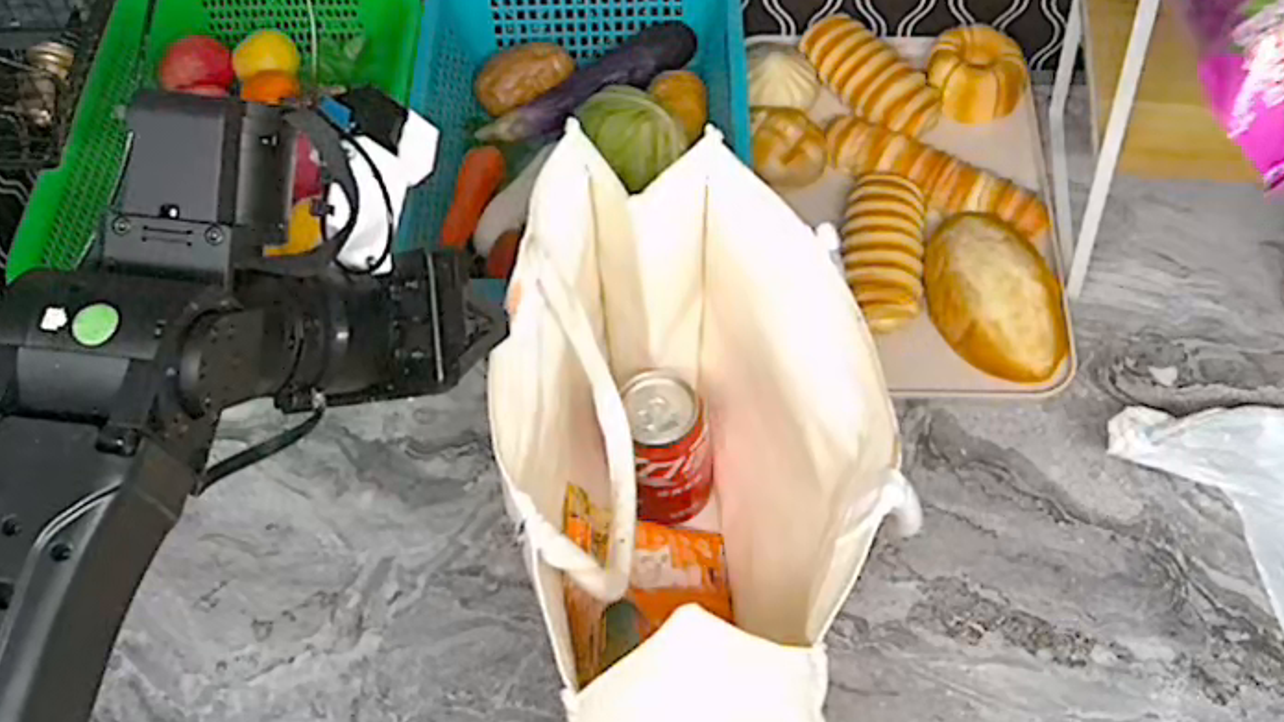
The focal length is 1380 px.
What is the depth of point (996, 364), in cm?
101.9
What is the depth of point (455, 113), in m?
1.140
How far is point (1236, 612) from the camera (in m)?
0.924
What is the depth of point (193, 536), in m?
0.953
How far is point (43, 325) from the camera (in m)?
0.475
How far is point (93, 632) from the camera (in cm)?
45.3
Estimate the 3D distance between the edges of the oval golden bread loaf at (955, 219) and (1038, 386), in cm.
14.1
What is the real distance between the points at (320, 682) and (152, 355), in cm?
49.5
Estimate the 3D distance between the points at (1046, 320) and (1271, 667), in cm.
27.5
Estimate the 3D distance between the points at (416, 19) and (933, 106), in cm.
44.1
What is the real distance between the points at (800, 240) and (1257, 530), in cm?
42.2
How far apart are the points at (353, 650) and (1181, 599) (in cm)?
55.2
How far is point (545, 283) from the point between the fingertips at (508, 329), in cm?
3.7
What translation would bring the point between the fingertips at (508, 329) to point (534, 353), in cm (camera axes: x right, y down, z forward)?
0.9, 1.6, 3.5
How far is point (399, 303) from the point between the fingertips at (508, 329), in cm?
10.2
